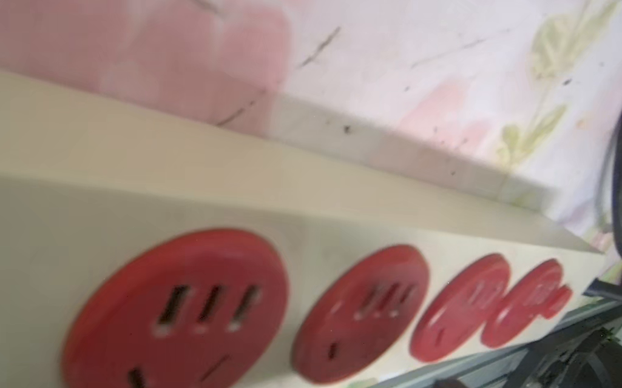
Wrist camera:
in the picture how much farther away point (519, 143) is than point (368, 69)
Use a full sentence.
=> Depth-wise, point (519, 143) exceeds point (368, 69) by 6.6 cm.
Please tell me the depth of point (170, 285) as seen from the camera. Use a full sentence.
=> The distance between the lens and point (170, 285) is 5.4 cm.
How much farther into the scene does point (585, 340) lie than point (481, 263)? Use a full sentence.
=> Subtracting the depth of point (481, 263) from that of point (585, 340) gives 27.8 cm.
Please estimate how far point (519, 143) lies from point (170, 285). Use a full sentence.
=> As the crow flies, point (519, 143) to point (170, 285) is 14.9 cm.
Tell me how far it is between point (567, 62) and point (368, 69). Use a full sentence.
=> A string stretched from point (567, 62) to point (368, 69) would measure 9.1 cm.
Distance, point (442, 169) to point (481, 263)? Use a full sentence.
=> Taking depth into account, point (442, 169) and point (481, 263) are 3.5 cm apart.
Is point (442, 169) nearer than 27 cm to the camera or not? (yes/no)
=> Yes
